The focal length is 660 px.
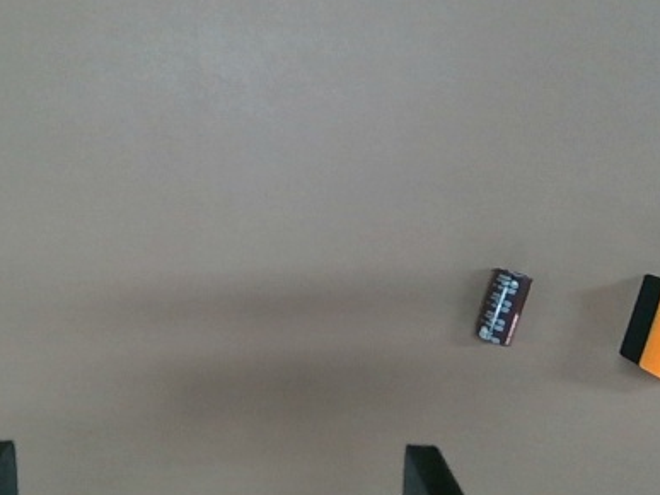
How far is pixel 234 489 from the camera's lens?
23.49 inches

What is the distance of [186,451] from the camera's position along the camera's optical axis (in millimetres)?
587

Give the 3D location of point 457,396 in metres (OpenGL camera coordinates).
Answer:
(0.111, -0.132, -0.605)

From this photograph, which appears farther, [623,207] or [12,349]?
[623,207]

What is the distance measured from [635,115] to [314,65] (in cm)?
27.7

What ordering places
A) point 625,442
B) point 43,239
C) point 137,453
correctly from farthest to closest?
point 625,442, point 137,453, point 43,239

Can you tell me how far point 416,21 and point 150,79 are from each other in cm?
22.8

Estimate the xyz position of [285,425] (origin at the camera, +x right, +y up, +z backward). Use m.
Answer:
(-0.041, -0.158, -0.593)

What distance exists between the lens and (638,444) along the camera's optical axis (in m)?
0.63

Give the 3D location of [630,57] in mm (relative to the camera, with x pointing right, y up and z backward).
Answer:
(251, 161, -577)

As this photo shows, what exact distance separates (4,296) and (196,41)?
275 millimetres

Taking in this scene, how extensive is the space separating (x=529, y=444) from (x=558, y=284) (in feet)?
0.48

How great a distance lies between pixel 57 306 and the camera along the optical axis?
0.56 meters

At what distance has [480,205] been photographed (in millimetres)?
582

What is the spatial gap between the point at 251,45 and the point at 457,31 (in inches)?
6.81

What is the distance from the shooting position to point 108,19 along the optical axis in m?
0.53

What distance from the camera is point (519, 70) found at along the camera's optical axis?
0.57 m

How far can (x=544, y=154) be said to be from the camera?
22.89 inches

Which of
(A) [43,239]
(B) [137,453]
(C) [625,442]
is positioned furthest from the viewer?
(C) [625,442]

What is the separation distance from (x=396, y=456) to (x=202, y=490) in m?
0.18

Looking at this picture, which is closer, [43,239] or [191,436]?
[43,239]

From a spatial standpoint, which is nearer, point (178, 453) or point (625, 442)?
point (178, 453)

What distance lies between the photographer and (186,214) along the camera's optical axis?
55.6cm
